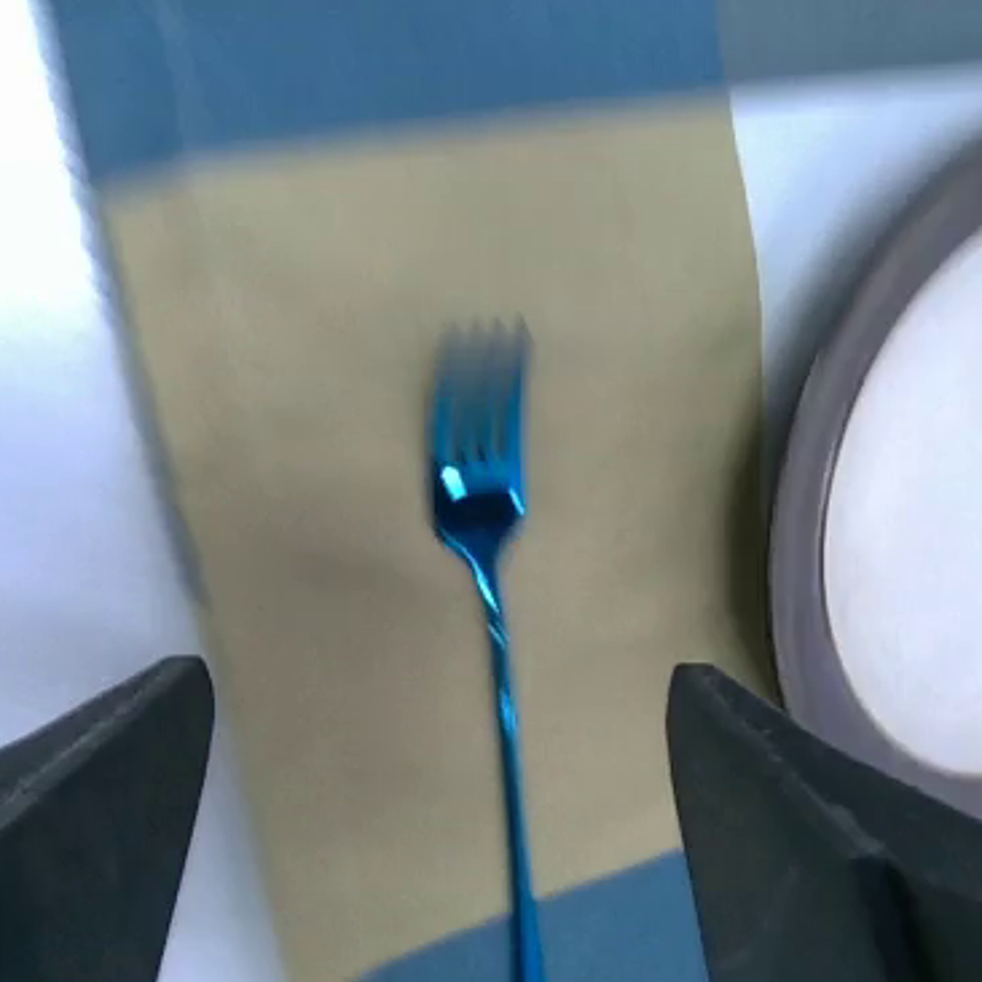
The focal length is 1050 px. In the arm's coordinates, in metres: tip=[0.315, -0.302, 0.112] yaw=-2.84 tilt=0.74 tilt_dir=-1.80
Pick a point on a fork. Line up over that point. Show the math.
Fork: pixel (503, 682)
Where the gripper would land: (277, 544)
Error right in the image ≈ 0.053 m
Error up in the image ≈ -0.039 m
Image right, in the arm's axes = (cos(yaw), sin(yaw)) = (cos(-2.84), sin(-2.84)) = (-0.955, -0.297)
Image up, in the arm's axes = (-sin(yaw), cos(yaw)) = (0.297, -0.955)
Move = error right · image right + error up · image up = 0.053 · (-0.955, -0.297) + (-0.039) · (0.297, -0.955) = (-0.062, 0.022) m
Target = tip + move = (0.315, -0.302) + (-0.062, 0.022) = (0.253, -0.280) m
Length of the move = √((-0.062)² + 0.022²) = 0.066 m
Lined up already (within 0.02 m)? 0.066 ≥ 0.02, so no
